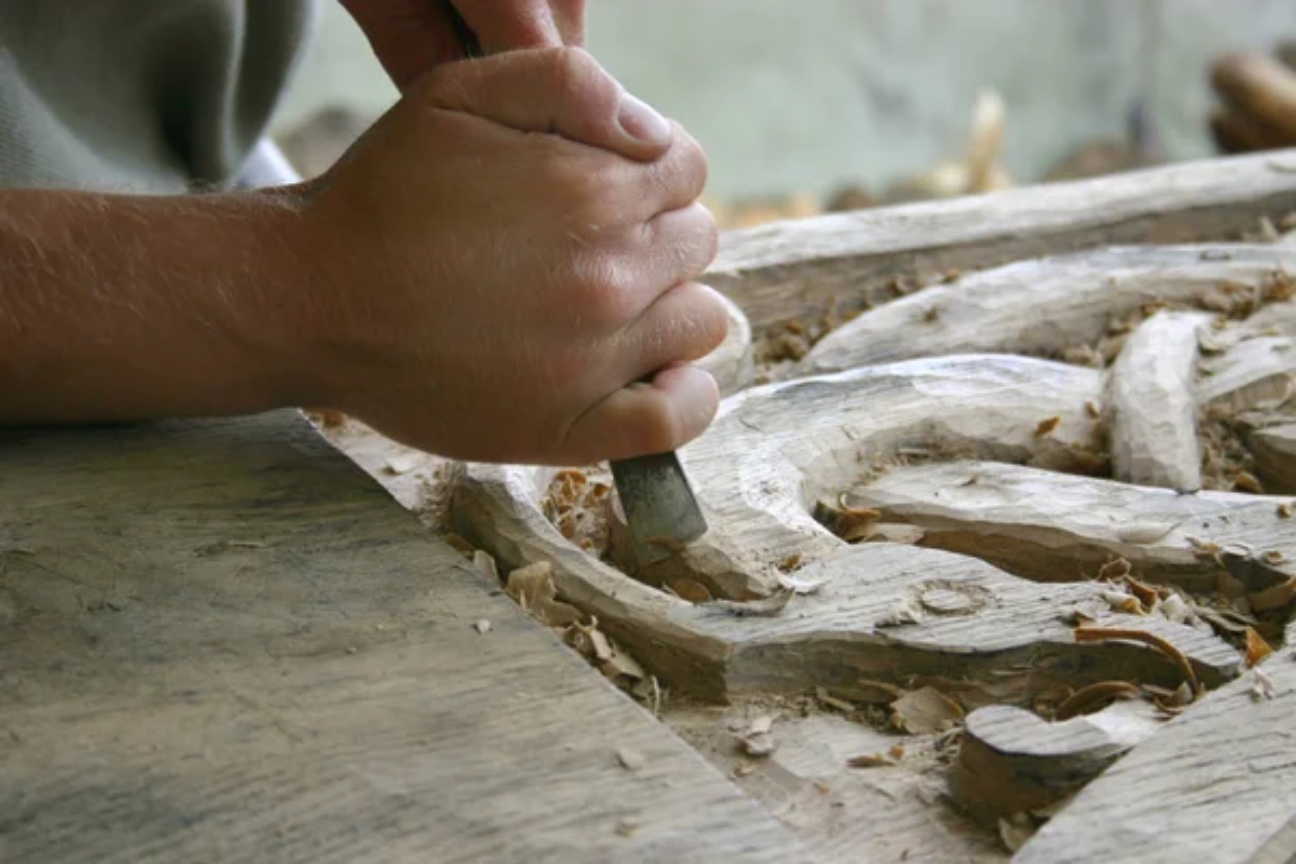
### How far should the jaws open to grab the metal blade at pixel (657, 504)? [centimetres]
Around 1.8 centimeters

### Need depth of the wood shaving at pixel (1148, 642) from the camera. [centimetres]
Around 52.2 centimeters

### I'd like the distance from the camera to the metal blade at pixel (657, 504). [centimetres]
Around 57.1 centimeters

